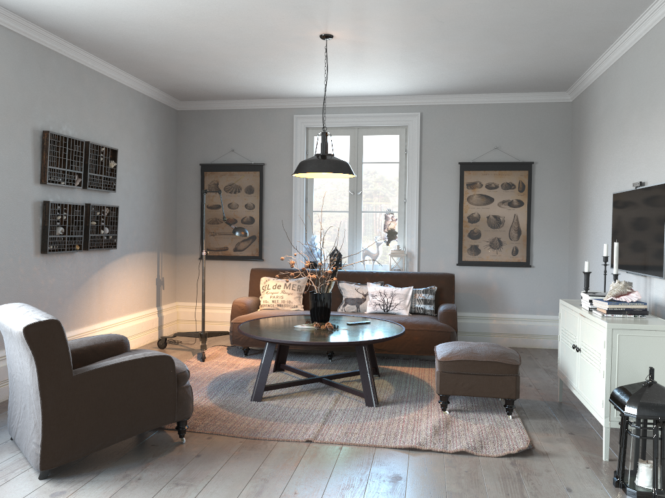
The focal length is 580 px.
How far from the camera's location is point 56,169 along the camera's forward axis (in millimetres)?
4574

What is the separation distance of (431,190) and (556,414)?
3.06 meters

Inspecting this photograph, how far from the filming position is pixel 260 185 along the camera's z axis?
263 inches

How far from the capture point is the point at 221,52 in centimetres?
489

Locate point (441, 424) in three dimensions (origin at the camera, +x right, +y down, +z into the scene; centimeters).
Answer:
(68, 113, 361)

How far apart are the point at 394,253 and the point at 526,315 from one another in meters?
1.58

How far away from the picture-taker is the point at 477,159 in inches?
248

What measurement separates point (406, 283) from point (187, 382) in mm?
3008

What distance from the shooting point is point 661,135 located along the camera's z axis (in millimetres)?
3748

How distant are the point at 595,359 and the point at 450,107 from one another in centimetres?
375

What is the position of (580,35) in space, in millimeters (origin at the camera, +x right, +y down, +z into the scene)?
(1870, -1583, 4336)

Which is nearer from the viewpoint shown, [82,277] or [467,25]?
[467,25]

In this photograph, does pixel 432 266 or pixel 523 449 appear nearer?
pixel 523 449

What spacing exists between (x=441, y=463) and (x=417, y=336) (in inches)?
81.8

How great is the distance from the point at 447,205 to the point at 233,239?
249cm

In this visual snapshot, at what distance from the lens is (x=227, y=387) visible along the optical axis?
14.4 feet

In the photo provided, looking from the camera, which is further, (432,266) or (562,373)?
(432,266)

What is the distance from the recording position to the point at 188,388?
330 cm

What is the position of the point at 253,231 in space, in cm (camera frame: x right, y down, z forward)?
(-92, -16, 671)

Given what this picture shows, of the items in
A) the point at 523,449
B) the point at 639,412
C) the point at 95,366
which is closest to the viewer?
the point at 639,412

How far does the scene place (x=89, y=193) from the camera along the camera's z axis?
513 cm

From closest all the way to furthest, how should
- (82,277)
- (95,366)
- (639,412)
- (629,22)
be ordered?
(639,412)
(95,366)
(629,22)
(82,277)

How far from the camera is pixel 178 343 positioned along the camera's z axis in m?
6.16
